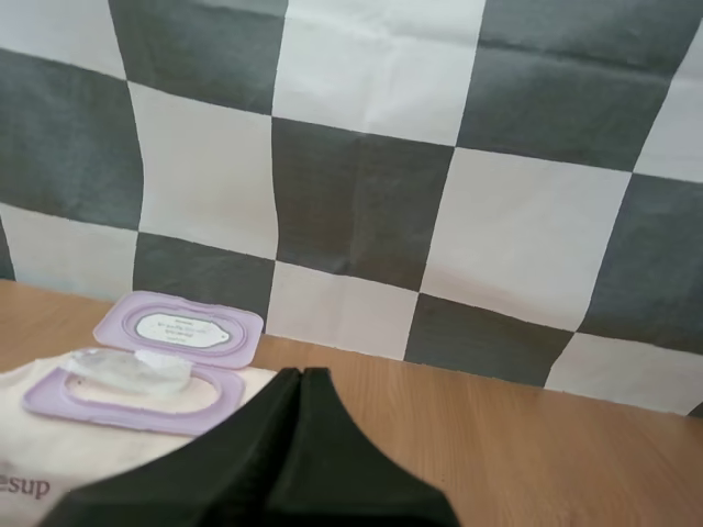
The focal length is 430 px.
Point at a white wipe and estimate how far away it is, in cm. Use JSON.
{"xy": [140, 372], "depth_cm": 25.7}
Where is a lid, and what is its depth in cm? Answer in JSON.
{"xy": [213, 335], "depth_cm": 32.1}
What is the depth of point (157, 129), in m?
0.411
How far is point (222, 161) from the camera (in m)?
0.405
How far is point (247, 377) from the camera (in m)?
0.285
